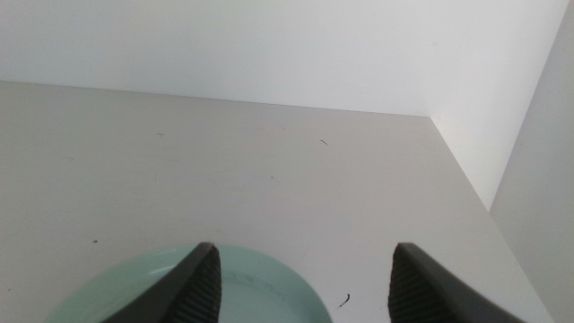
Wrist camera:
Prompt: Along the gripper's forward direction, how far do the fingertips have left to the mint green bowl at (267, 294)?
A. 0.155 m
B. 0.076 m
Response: A

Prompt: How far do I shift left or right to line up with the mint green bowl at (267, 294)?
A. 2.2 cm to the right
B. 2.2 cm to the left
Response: B

